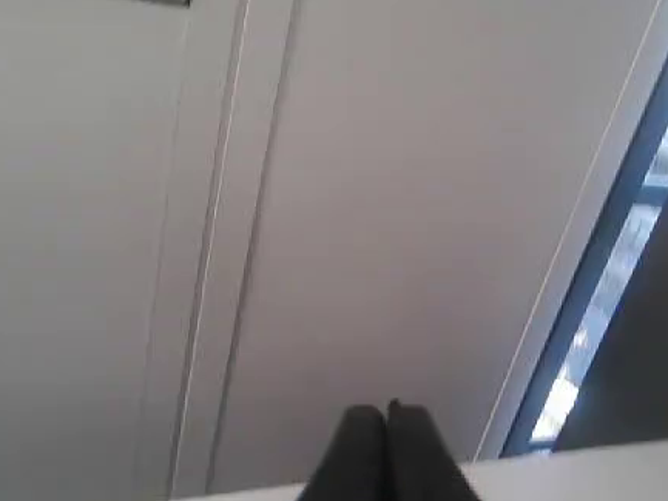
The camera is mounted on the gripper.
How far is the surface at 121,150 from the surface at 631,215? 0.769 m
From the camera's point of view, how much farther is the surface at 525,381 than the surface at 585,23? 0.283 m
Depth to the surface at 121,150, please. 0.855 m
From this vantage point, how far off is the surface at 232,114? 0.876 m
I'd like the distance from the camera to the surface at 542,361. 1.281 m
